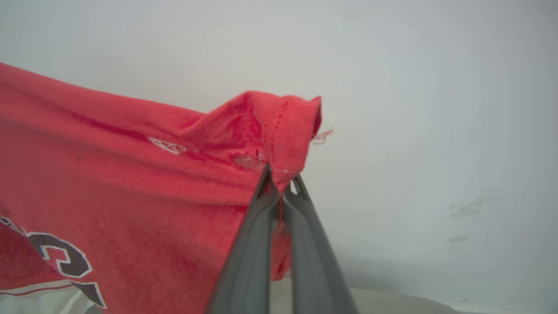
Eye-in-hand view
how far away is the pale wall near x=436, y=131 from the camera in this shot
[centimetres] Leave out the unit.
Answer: 36.1
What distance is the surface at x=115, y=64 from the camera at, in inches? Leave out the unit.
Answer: 14.4
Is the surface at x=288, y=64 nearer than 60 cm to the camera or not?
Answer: Yes
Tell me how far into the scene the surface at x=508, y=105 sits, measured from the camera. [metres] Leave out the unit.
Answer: 0.326
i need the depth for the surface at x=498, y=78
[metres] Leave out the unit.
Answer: 0.311
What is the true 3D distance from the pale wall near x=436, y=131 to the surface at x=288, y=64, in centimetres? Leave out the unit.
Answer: 27.6
